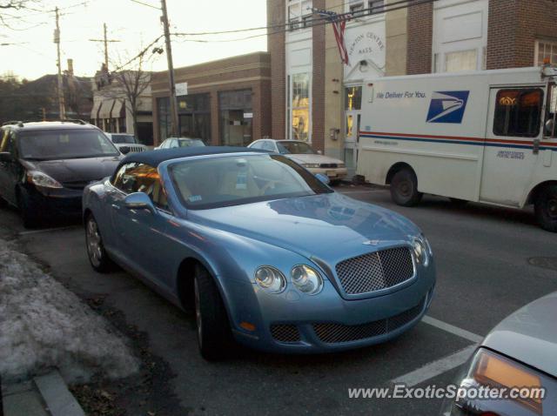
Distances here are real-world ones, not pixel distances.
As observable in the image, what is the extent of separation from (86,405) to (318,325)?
1.56 meters

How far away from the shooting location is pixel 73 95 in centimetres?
4912

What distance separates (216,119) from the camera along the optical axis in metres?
30.4

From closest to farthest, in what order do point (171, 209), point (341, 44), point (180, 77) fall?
point (171, 209) → point (341, 44) → point (180, 77)

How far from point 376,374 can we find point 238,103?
2602cm

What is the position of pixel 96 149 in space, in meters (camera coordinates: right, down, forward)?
(-3.62, -1.17, 10.45)

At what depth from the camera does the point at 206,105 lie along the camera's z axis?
31.6m

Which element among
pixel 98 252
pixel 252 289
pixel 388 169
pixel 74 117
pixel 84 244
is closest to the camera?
pixel 252 289

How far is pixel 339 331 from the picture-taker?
3580 mm

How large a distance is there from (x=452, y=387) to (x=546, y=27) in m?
16.1

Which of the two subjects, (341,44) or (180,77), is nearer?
(341,44)

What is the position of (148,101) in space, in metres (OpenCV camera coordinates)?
(-10.84, -8.88, 43.84)

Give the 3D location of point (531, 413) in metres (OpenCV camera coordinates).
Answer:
(0.80, 0.65, 1.66)

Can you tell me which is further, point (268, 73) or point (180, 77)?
point (180, 77)

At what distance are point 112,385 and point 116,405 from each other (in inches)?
10.7

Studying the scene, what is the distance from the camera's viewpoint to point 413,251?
3.97 metres

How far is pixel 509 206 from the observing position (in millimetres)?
10016

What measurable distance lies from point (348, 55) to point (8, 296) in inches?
738

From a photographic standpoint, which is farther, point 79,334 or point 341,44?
point 341,44

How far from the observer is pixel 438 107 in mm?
11008

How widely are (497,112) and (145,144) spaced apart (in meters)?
36.5

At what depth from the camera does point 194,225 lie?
13.9 feet

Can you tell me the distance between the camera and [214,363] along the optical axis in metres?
3.96
